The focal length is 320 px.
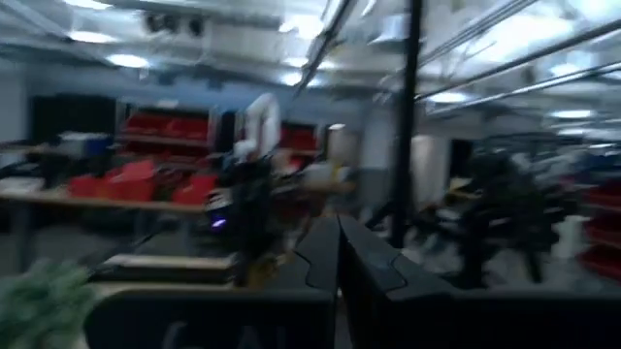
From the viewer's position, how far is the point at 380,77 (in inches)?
169.79

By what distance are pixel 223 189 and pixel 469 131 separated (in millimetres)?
4519

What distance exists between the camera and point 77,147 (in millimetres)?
3452

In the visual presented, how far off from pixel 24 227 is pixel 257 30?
2.974m

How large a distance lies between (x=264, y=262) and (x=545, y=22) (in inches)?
152.56

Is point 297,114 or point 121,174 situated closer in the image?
point 121,174

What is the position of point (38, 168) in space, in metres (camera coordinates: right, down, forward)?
(-2.308, -0.080, 2.609)

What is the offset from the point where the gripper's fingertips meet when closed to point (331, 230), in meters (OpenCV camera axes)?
(-0.005, -0.004, -0.019)

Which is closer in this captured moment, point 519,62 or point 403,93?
point 403,93

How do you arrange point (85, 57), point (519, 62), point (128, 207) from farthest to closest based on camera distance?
point (85, 57), point (519, 62), point (128, 207)

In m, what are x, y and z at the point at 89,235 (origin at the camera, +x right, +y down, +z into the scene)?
(-2.291, 0.589, 3.191)

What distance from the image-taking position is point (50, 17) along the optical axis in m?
3.507

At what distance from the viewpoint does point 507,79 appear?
3941mm

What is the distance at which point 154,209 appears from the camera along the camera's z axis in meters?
2.107

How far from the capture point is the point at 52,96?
154.10 inches

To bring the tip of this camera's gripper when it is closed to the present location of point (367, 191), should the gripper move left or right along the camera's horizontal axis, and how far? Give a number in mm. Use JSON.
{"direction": "right", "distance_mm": 424}

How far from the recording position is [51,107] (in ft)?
12.822

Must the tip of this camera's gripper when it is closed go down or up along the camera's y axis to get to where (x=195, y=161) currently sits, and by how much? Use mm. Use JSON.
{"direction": "up", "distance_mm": 225}

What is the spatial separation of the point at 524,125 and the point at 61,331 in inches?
202.03

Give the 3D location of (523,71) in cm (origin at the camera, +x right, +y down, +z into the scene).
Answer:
(256.4, -129.9, 379.0)

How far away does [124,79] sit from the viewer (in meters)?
4.176

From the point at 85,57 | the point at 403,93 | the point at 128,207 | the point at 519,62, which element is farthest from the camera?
the point at 85,57

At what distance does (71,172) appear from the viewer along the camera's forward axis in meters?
2.639

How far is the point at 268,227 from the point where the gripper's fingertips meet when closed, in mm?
658

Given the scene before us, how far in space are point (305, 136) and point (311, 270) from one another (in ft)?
12.726

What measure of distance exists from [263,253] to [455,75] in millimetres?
4042

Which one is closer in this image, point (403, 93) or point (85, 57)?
point (403, 93)
